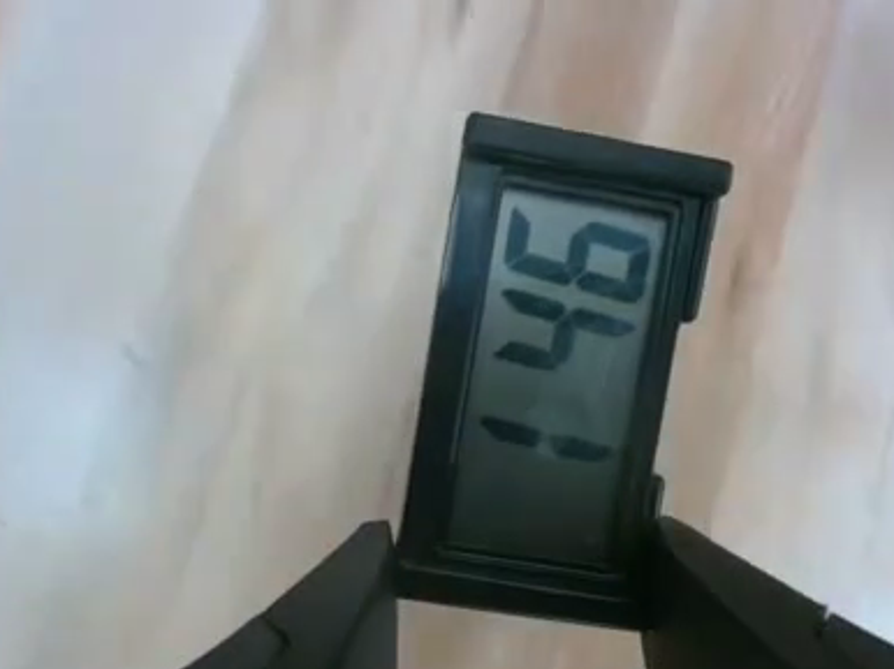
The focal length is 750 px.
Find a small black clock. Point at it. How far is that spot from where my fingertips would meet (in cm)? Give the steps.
Where the fingertips would meet: at (526, 554), depth ≈ 11.0 cm
Small black clock: at (582, 209), depth ≈ 9.5 cm
Forward = object depth − fingertip depth = 9.5 − 11.0 = -1.5 cm
Right of the fingertips ≈ 0.6 cm
Down from the fingertips ≈ -4.6 cm
Total distance = √(forward² + right² + down²) = √((-1.5)² + 0.6² + (-4.6)²) = 4.9 cm
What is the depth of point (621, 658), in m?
0.166
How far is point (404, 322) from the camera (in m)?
0.158
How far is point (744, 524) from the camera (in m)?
0.177
